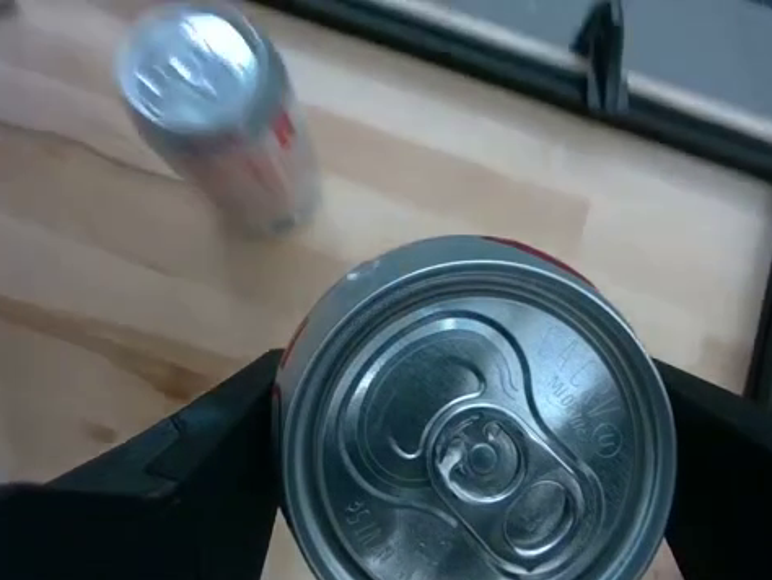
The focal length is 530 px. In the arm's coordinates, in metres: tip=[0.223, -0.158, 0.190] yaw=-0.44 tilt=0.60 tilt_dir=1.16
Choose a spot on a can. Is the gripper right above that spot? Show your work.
Can: pixel (474, 414)
Going straight down, the gripper lands at: (473, 378)
Error right in the picture ≈ -0.002 m
Error up in the picture ≈ -0.008 m
Picture right, in the arm's axes = (cos(yaw), sin(yaw)) = (cos(-0.44), sin(-0.44)) = (0.905, -0.426)
Picture up, in the arm's axes = (-sin(yaw), cos(yaw)) = (0.426, 0.905)
Move = error right * picture right + error up * picture up = -0.002 * (0.905, -0.426) + (-0.008) * (0.426, 0.905) = (-0.005, -0.006) m
Target = tip + move = (0.223, -0.158) + (-0.005, -0.006) = (0.218, -0.164) m
Length of the move = sqrt((-0.005)^2 + (-0.006)^2) = 0.008 m
Lined up (within 0.02 m)? 0.008 < 0.02, so yes
